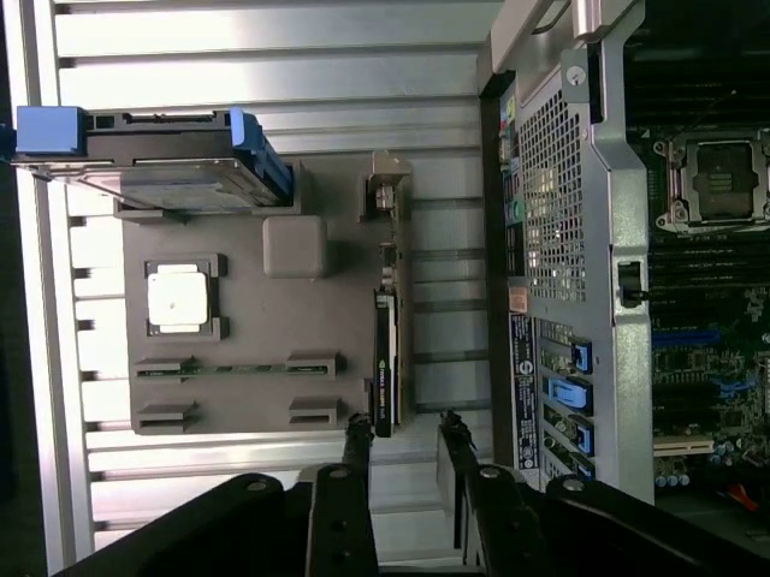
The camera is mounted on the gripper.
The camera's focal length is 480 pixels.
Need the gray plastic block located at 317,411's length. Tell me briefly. 0.036 metres, roughly.
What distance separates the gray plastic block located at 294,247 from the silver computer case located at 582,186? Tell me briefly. The distance is about 0.140 metres.
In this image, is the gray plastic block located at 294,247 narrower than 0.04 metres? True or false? True
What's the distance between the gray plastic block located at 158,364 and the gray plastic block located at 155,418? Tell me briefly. Somewhere around 0.039 metres.
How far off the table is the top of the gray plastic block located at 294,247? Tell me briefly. It reaches 0.147 metres.
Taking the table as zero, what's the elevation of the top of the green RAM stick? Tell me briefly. Its top is 0.034 metres up.
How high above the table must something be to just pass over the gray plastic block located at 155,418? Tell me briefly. Its top is 0.032 metres up.
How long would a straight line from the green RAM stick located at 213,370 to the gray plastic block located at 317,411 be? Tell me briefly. roughly 0.081 metres
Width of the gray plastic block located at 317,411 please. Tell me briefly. About 0.023 metres.
